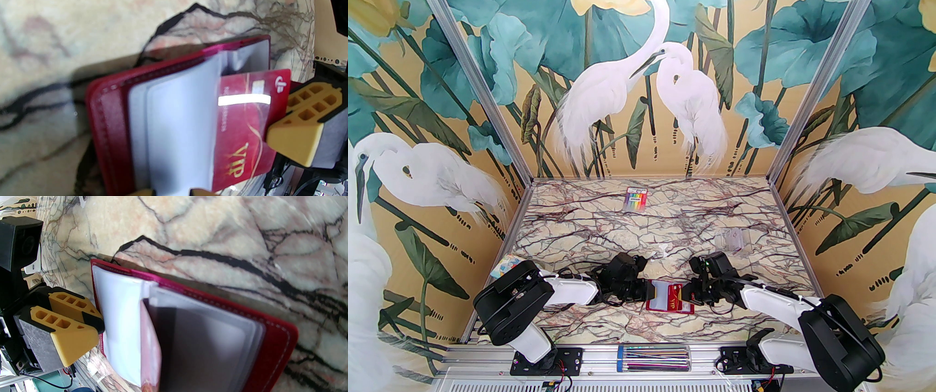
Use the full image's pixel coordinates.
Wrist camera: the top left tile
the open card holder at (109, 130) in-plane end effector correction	Left 1.5 centimetres and up 4.0 centimetres.
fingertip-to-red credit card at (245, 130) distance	6.3 centimetres.
